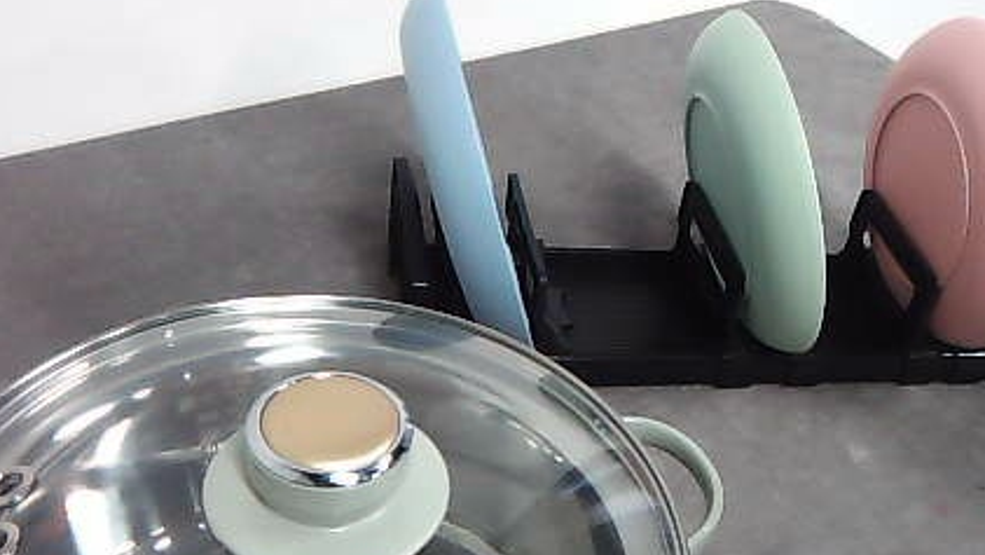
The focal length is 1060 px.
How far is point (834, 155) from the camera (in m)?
0.92
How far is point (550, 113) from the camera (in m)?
0.88
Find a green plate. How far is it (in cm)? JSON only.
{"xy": [756, 172], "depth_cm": 55.8}
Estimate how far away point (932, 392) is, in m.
0.70
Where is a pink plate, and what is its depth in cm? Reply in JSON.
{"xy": [962, 172], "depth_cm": 60.4}
